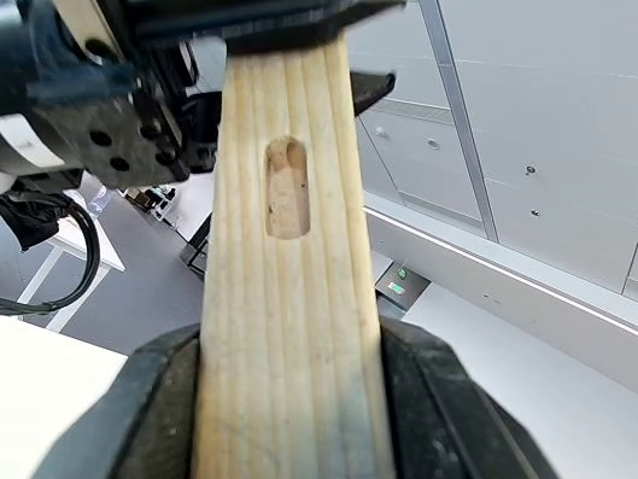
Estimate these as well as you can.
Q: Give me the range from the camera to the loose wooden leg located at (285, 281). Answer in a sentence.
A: The estimated depth of the loose wooden leg located at (285, 281) from the camera is 0.089 meters.
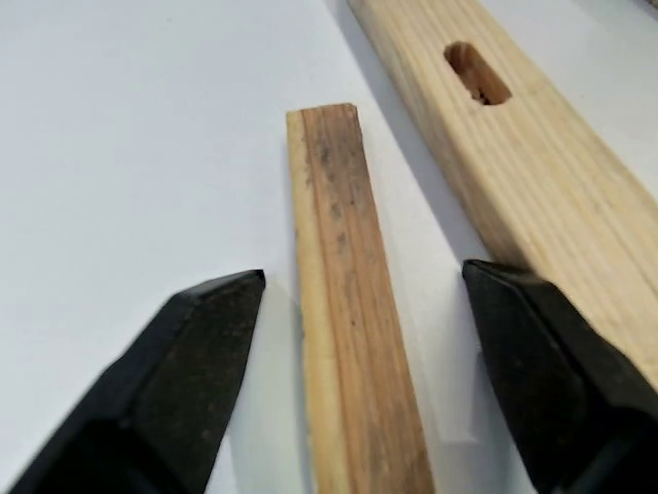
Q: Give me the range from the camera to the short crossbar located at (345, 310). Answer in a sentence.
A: The estimated depth of the short crossbar located at (345, 310) from the camera is 0.081 meters.
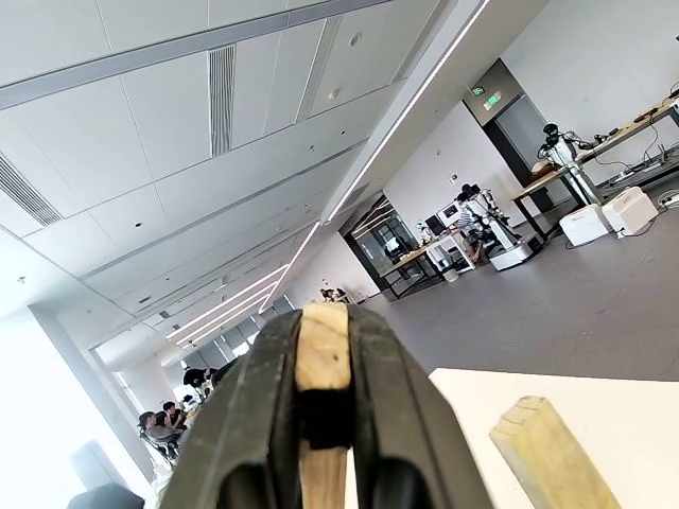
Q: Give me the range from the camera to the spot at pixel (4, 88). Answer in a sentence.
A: The estimated depth of the spot at pixel (4, 88) from the camera is 1.321 meters.
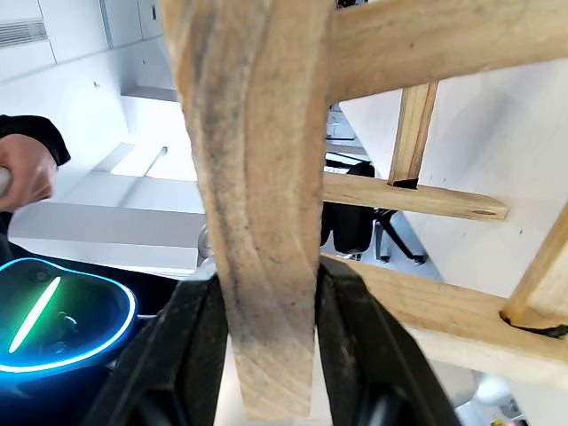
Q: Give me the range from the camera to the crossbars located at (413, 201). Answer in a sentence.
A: The estimated depth of the crossbars located at (413, 201) from the camera is 0.217 meters.
